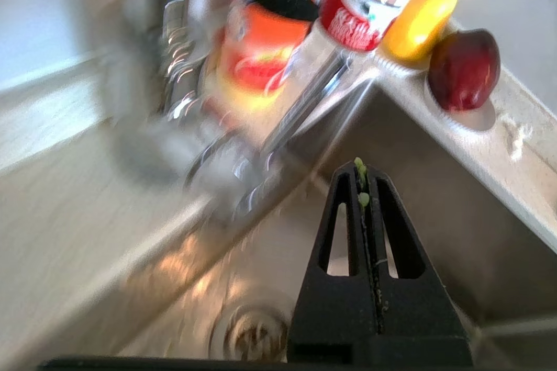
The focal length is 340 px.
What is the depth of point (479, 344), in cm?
56.8
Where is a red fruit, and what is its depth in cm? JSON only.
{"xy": [464, 71], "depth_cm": 38.6}
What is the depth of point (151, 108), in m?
0.190
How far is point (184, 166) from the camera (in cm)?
19.2
